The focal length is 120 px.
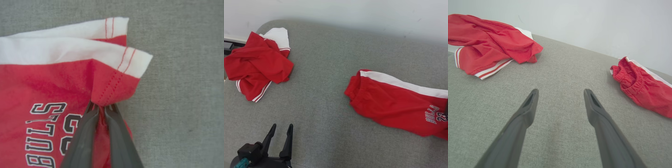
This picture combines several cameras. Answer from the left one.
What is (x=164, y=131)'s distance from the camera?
106mm

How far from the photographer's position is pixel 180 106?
0.344ft

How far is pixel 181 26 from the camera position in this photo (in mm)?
102

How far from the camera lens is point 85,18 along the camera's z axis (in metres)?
0.101

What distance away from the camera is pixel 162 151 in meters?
0.109

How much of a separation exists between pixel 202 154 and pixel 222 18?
127 millimetres

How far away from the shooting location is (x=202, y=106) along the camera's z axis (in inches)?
4.15

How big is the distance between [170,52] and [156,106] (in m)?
0.048

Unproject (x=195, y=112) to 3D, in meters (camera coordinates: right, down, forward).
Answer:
(0.076, 0.025, 0.106)

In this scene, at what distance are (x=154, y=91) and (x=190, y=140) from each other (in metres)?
0.058

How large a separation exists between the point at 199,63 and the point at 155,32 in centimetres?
4.8

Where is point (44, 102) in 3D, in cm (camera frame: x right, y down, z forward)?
(-6.0, 1.7, 9.8)

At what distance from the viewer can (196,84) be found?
0.342 ft

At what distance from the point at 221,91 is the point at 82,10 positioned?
146mm

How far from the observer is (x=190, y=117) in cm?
10.6

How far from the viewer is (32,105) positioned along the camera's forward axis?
0.323ft

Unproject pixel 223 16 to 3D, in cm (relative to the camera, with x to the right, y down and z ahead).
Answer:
(10.2, -6.2, 10.3)

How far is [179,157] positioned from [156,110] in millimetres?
52
